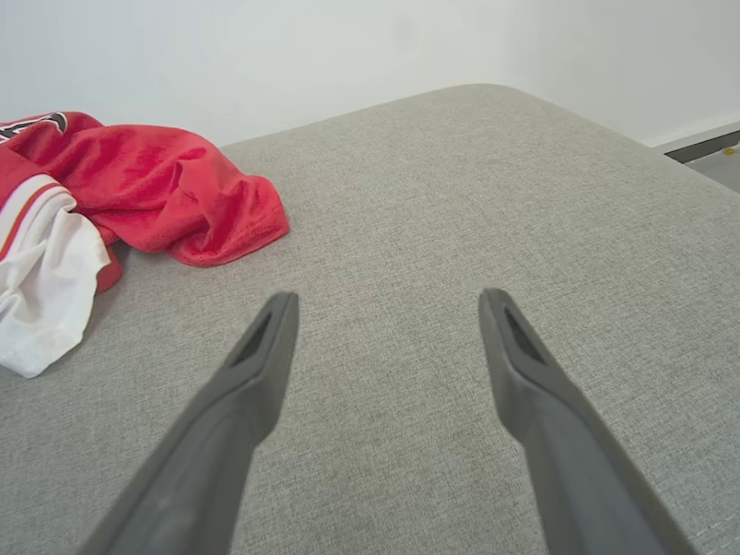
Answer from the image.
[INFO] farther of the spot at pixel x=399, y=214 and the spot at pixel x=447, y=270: The spot at pixel x=399, y=214
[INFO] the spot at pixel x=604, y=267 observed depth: 0.241 metres
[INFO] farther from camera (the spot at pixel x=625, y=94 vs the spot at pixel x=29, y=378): The spot at pixel x=625, y=94
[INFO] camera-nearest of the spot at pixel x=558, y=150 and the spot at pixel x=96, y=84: The spot at pixel x=558, y=150
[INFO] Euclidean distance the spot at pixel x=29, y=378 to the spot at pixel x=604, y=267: 0.319 metres
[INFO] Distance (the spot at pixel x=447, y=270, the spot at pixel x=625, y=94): 0.768 metres
